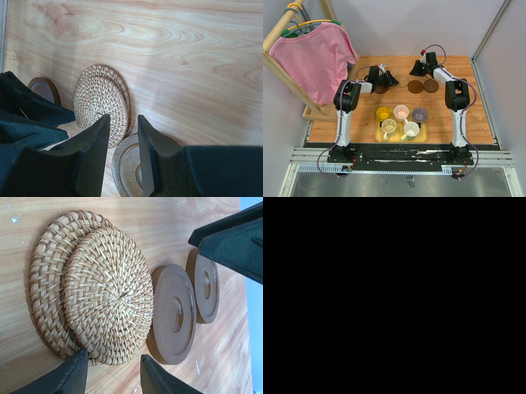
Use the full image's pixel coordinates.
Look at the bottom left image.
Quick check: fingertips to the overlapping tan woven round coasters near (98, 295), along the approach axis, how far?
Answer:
around 0.032 m
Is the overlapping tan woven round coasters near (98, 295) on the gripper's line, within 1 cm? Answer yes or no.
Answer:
no
